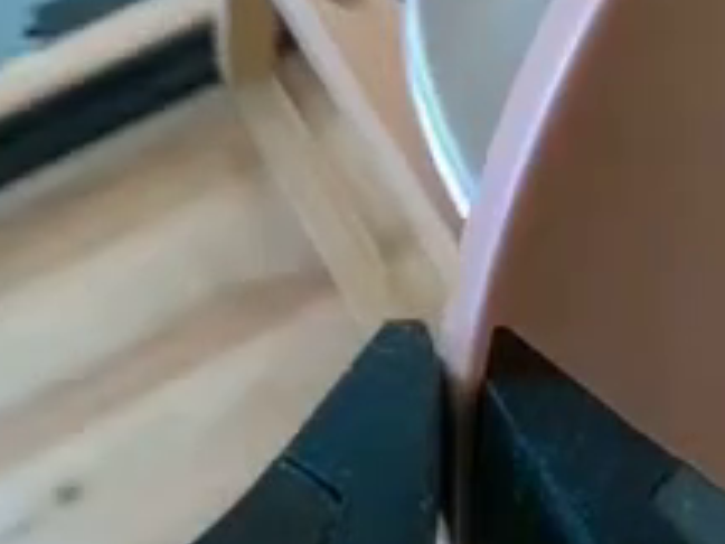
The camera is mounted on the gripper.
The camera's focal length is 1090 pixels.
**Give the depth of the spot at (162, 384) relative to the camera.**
399 mm.

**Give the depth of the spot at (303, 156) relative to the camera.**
416 mm.

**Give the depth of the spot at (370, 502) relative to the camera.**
70 mm.

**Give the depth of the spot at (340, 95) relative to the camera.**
264 mm.

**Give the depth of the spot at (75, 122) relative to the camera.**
404 mm.

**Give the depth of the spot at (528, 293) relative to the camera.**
106 mm.

